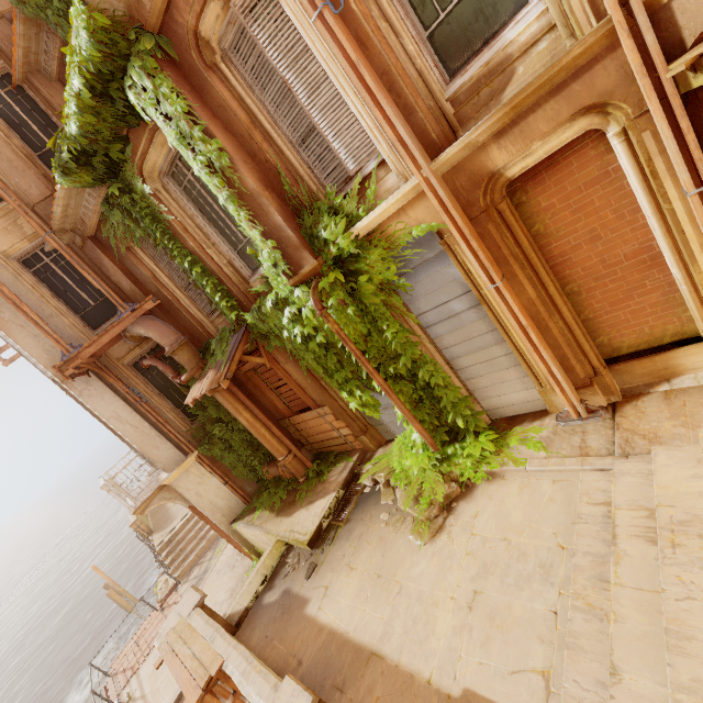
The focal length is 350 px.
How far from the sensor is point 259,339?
8242 millimetres

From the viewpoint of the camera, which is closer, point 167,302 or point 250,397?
point 167,302

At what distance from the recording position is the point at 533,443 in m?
6.04

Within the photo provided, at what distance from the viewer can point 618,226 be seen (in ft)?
14.9

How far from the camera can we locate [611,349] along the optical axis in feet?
18.2

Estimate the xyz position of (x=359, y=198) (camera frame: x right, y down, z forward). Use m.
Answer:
(0.13, -2.45, 5.61)

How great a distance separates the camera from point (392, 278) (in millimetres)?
5891

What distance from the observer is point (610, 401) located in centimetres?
570

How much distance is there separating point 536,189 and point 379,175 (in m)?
2.19

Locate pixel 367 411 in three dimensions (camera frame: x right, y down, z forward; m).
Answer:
(0.36, 1.36, 7.96)

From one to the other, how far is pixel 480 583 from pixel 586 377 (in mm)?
3468

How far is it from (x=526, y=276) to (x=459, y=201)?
1457 millimetres

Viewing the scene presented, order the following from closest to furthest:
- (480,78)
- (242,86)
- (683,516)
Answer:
(683,516) < (480,78) < (242,86)

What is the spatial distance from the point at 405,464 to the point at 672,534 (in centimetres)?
455

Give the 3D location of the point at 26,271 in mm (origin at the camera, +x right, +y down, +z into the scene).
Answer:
(-8780, -2154, 9508)

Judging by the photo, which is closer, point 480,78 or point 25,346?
point 480,78

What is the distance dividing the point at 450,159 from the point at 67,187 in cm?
790

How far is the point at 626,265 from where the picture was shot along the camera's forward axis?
4770 millimetres

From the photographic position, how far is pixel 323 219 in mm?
5715

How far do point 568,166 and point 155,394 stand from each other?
37.1 ft

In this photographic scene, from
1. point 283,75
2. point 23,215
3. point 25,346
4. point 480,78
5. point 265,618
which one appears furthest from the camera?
point 25,346

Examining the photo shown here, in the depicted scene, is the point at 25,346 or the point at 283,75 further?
the point at 25,346

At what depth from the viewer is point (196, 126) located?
5.35 metres
